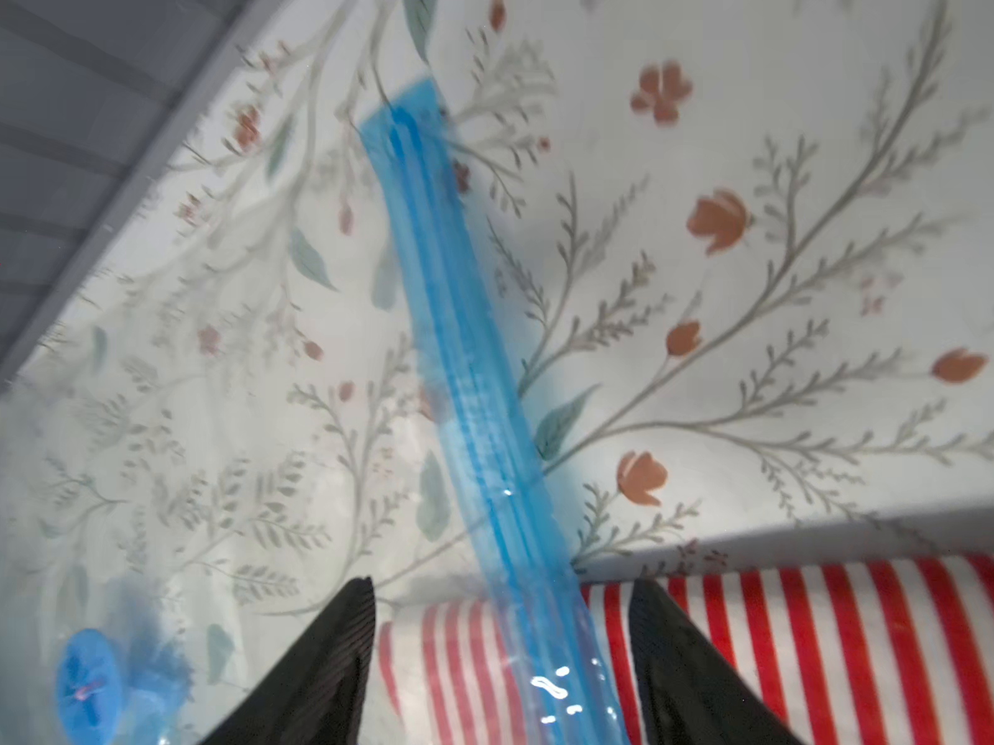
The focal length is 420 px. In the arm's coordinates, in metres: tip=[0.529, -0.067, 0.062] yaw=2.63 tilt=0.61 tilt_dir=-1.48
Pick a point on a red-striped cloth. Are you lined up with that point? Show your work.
Red-striped cloth: at (953, 650)
Where the gripper would land if lowered vertically: (552, 544)
Gap right in the picture ≈ 0.093 m
Gap up in the picture ≈ -0.008 m
Picture right, in the arm's axes = (cos(yaw), sin(yaw)) = (cos(2.63), sin(2.63)) = (-0.872, 0.490)
Picture up, in the arm's axes = (-sin(yaw), cos(yaw)) = (-0.490, -0.872)
Move = gap right × picture right + gap up × picture up = 0.093 × (-0.872, 0.490) + (-0.008) × (-0.490, -0.872) = (-0.077, 0.053) m
New position = tip + move = (0.529, -0.067) + (-0.077, 0.053) = (0.452, -0.014) m
Length of the move = √((-0.077)² + 0.053²) = 0.093 m
Lined up (within 0.02 m)? 0.093 ≥ 0.02, so no
